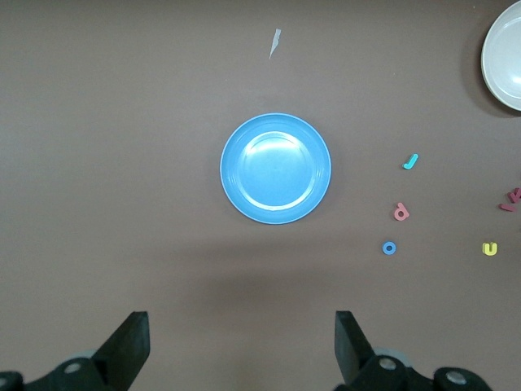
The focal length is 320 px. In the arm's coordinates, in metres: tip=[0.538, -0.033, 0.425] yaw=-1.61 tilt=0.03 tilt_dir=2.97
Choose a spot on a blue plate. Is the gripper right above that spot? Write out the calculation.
Blue plate: at (275, 160)
Spot straight below the gripper: (258, 204)
Error right in the image ≈ 0.032 m
Error up in the image ≈ 0.080 m
Image right, in the arm's axes = (cos(yaw), sin(yaw)) = (cos(-1.61), sin(-1.61)) = (-0.039, -0.999)
Image up, in the arm's axes = (-sin(yaw), cos(yaw)) = (0.999, -0.039)
Move = error right * image right + error up * image up = 0.032 * (-0.039, -0.999) + 0.080 * (0.999, -0.039) = (0.079, -0.035) m
Target = tip + move = (0.538, -0.033) + (0.079, -0.035) = (0.617, -0.068) m
Length of the move = sqrt(0.079^2 + (-0.035)^2) = 0.086 m
Lined up (within 0.02 m)? 0.086 >= 0.02, so no
